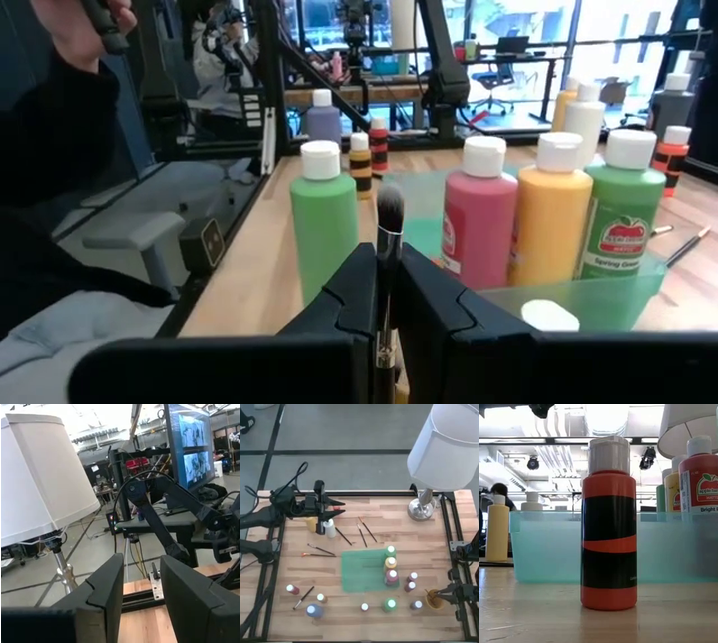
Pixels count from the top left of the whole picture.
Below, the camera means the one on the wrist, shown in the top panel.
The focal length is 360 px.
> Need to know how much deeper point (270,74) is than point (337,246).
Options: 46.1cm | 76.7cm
46.1cm
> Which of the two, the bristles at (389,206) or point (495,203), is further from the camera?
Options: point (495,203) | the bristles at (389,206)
point (495,203)
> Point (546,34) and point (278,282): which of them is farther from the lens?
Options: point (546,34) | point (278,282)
point (546,34)
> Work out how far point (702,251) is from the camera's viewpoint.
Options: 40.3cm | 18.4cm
40.3cm
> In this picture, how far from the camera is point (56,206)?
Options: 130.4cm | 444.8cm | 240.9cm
240.9cm
